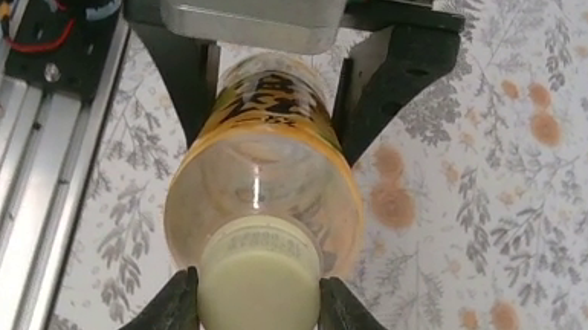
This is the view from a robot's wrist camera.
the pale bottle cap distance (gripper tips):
0.8 cm
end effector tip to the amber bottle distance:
3.4 cm
